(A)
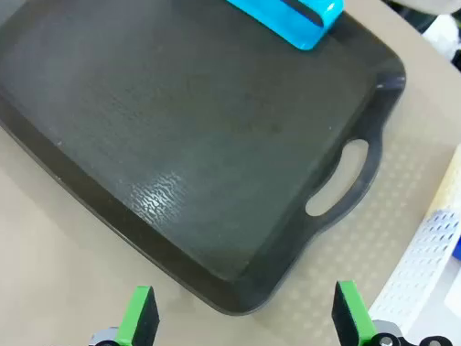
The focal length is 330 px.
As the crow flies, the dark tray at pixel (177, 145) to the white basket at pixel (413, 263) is 8.8 inches.
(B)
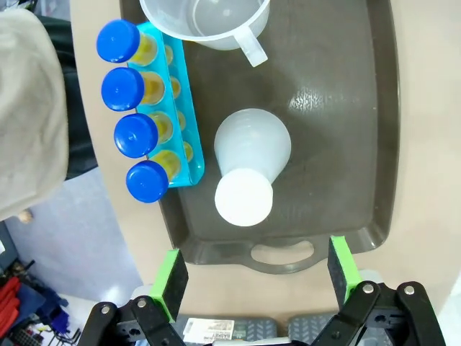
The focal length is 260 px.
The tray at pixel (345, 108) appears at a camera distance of 10.5 inches.
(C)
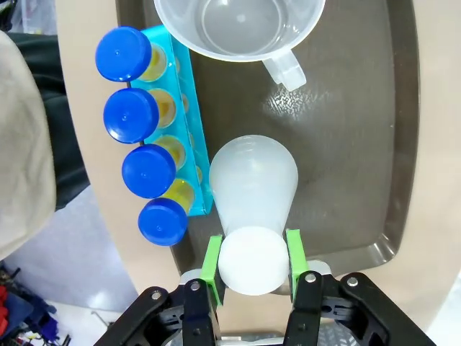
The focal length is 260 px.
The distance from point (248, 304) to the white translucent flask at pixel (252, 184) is 10.8 inches.
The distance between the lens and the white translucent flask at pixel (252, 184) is 6.9 inches.
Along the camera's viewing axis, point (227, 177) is 7.6 inches out.
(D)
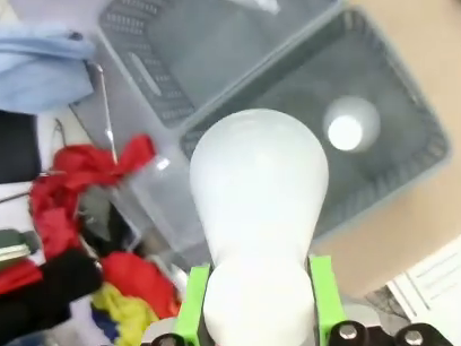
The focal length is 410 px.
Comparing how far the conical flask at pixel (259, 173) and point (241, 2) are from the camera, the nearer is the conical flask at pixel (259, 173).
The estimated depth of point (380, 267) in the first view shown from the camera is 10.6 inches.
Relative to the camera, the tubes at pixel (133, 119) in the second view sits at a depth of 7.2 inches.
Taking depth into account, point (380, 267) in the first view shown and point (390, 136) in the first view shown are 5.0 inches apart.
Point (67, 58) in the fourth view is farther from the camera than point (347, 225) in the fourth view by 39.8 inches.
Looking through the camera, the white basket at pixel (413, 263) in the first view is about 9.7 inches away.
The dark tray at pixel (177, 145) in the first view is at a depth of 10.5 inches.
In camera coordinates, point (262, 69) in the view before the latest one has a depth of 9.3 inches.
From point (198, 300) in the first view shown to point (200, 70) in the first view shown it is 7.6 inches.
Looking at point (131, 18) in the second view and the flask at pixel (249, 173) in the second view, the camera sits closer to the flask at pixel (249, 173) in the second view.
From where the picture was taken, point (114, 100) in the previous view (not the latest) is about 5.5 inches away.
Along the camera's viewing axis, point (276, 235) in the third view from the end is 13.5 inches out.
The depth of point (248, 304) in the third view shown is 14.6 inches.
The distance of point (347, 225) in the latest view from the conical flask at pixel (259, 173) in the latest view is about 14.2 inches.
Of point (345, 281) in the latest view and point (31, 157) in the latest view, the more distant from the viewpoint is point (31, 157) in the latest view.
